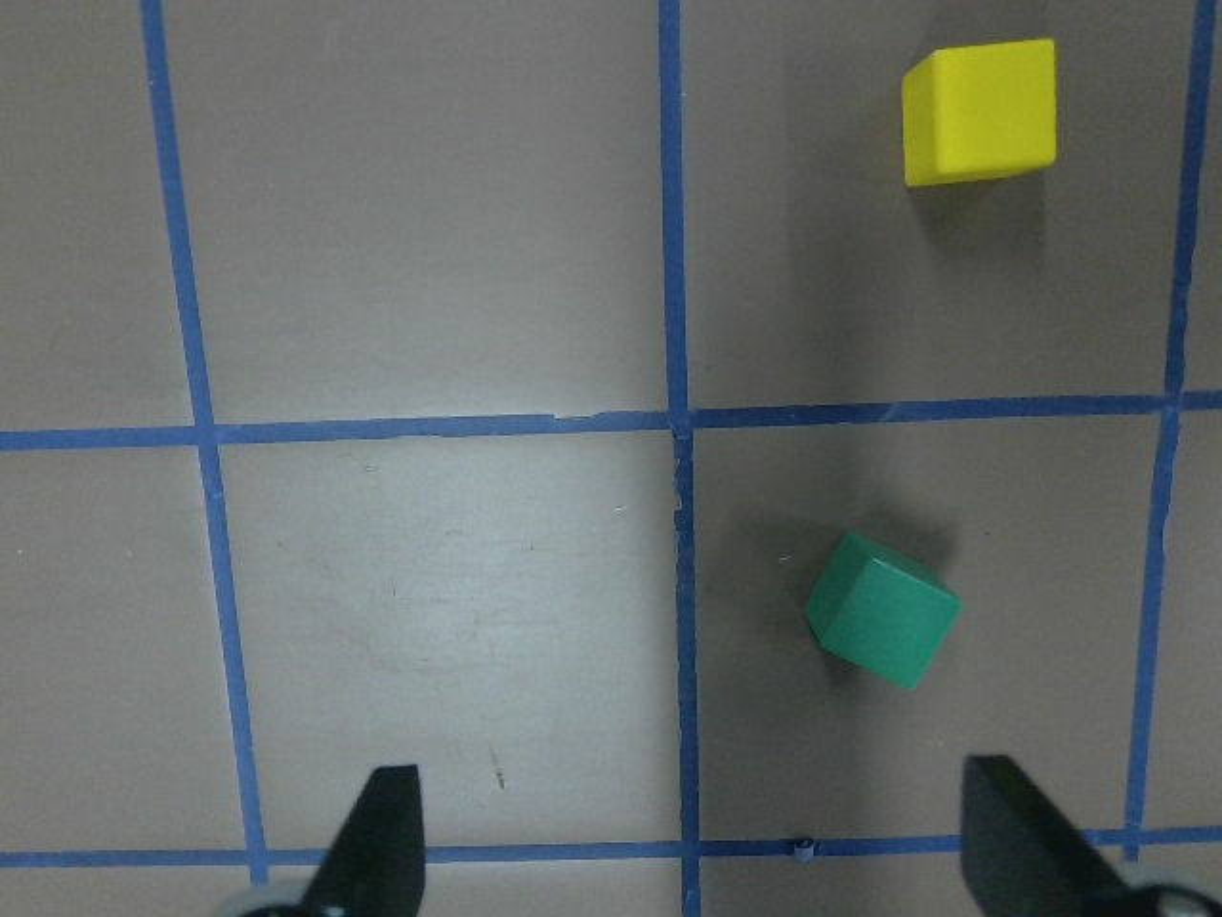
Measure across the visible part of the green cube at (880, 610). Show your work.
Actual size ≈ 6.2 cm
Edges: (822, 578), (940, 644)
Size in the image = √((940 − 822)² + (644 − 578)²) = 135 px
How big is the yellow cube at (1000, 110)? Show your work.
Actual size ≈ 6.3 cm
Edges: (903, 120), (1055, 105)
Size in the image = √((1055 − 903)² + (120 − 105)²) = 153 px
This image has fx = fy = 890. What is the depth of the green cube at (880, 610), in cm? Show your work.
Distance from the camera = focal length × actual size ÷ size in the image = 890 × 6.2 ÷ 135 = 40.9 cm
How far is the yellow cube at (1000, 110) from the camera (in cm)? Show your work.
Distance from the camera = focal length × actual size ÷ size in the image = 890 × 6.3 ÷ 153 = 36.6 cm
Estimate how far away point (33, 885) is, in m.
0.50
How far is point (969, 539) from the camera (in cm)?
45.1
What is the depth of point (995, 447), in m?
0.44
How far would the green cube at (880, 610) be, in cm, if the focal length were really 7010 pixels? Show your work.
Distance from the camera = focal length × actual size ÷ size in the image = 7010 × 6.2 ÷ 135 = 321.9 cm
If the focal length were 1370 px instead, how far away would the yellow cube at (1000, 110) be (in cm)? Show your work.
Distance from the camera = focal length × actual size ÷ size in the image = 1370 × 6.3 ÷ 153 = 56.4 cm
